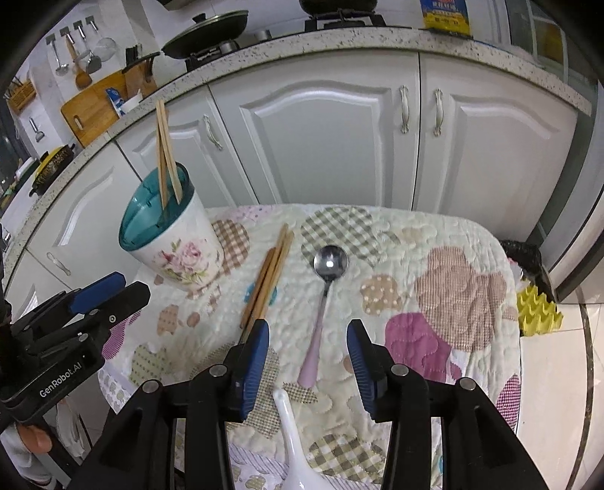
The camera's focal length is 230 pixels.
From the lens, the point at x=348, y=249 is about 281 mm away.
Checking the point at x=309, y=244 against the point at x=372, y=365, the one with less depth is the point at x=372, y=365.
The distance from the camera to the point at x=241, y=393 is 67 mm.
